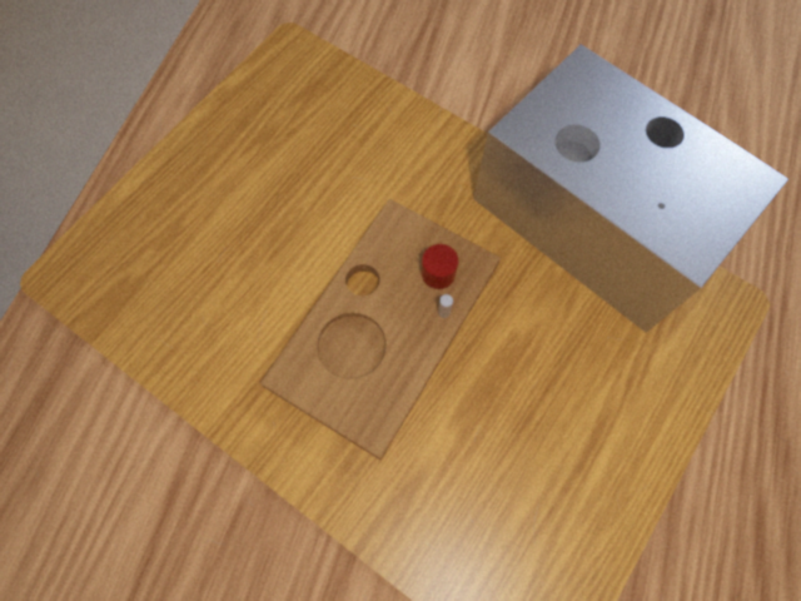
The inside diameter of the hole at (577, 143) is 25 millimetres.
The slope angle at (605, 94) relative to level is 0 degrees.
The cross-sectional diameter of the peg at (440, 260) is 22 millimetres.
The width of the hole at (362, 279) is 22 millimetres.
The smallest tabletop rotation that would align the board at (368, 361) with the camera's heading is 31 degrees.
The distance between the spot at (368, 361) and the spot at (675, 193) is 197 millimetres.
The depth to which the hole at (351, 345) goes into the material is 7 millimetres.
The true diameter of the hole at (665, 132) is 22 millimetres.
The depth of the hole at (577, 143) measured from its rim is 15 millimetres.
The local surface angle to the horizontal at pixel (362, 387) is 0 degrees.
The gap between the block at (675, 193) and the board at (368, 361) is 26 millimetres.
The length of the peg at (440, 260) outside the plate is 20 millimetres.
